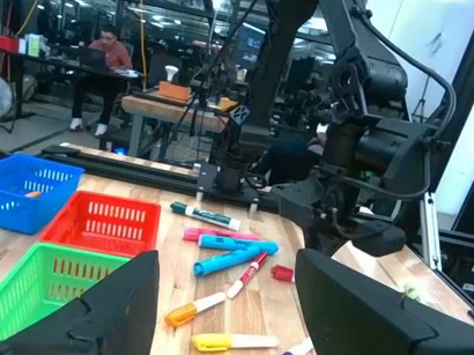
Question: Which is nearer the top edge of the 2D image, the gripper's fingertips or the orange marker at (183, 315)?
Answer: the gripper's fingertips

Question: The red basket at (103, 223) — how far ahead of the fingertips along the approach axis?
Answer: 37.3 centimeters

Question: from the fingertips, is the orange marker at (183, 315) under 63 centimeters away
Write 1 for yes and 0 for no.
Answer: 1

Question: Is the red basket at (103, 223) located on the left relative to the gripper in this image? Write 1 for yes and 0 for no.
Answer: 1

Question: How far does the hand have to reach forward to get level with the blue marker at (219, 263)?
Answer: 33.0 centimeters

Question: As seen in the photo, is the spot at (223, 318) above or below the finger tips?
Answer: below

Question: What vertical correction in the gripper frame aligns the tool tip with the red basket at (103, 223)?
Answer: down by 14.4 centimeters

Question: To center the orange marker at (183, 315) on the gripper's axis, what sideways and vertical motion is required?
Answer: left by 2.5 centimeters; down by 17.9 centimeters

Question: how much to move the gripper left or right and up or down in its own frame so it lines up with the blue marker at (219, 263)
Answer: right by 1.7 centimeters; down by 18.0 centimeters

